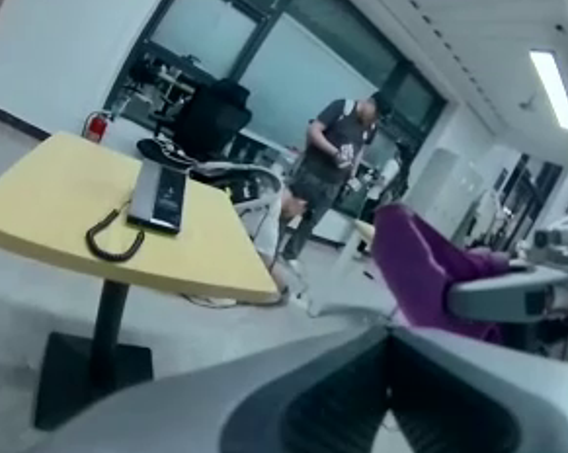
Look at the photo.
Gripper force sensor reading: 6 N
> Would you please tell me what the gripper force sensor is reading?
The gripper force sensor is reading 6 N.
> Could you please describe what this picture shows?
The picture shows a tilted view of a workspace with tables, a purple cloth-like item, people in the background, and a gripper's jaws in the foreground.
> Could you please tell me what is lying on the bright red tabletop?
The tabletop is actually yellow, and a dark device with a coiled black cord is lying on it.
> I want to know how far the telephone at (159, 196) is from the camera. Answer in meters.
approx. 0.66 meters
